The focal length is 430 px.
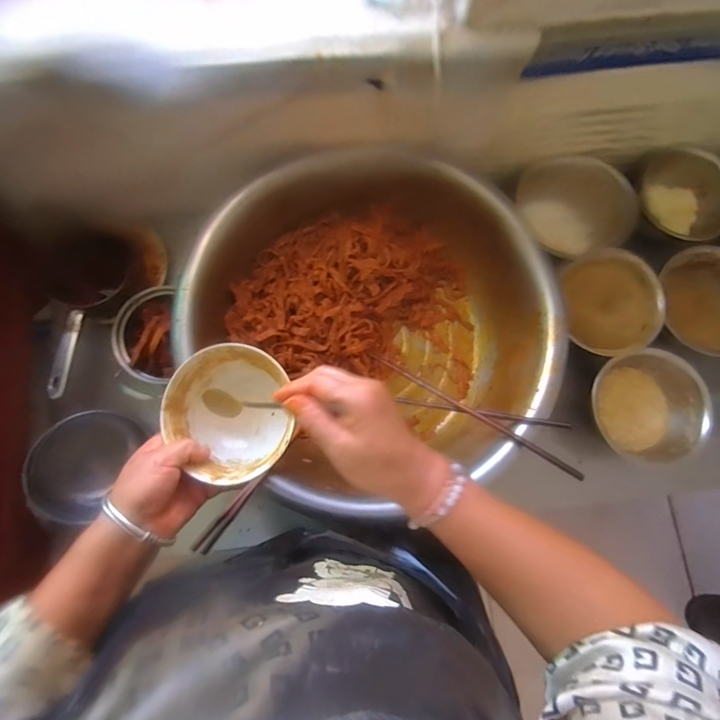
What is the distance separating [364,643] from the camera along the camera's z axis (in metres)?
0.22

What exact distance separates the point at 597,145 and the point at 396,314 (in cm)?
42.0

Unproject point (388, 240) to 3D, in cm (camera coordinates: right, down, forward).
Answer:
(4.9, -20.5, 74.3)

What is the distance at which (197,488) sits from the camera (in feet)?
1.40

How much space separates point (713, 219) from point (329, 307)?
30.33 inches

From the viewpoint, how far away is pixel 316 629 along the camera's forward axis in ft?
0.74

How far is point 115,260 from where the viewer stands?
29.46 inches

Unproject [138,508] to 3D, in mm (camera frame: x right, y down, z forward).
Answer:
(-189, 126, 368)

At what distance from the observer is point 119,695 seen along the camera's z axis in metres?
0.22

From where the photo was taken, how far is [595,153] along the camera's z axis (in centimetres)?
71.4

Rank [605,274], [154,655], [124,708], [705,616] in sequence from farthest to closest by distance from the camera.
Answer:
[705,616], [605,274], [154,655], [124,708]

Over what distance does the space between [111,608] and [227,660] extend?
20.4 centimetres

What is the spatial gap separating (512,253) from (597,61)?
261 millimetres

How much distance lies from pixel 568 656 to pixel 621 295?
2.133 feet

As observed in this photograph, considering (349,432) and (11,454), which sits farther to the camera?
(11,454)

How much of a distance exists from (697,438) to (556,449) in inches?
8.34

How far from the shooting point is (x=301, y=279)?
2.418 feet

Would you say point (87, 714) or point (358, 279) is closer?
point (87, 714)

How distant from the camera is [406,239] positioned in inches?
29.49

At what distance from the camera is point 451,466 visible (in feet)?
1.08

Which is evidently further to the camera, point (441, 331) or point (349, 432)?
point (441, 331)

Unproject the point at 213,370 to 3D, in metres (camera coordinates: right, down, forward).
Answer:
(-0.154, 0.011, 0.451)

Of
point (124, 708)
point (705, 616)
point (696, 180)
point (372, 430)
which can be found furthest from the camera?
point (705, 616)
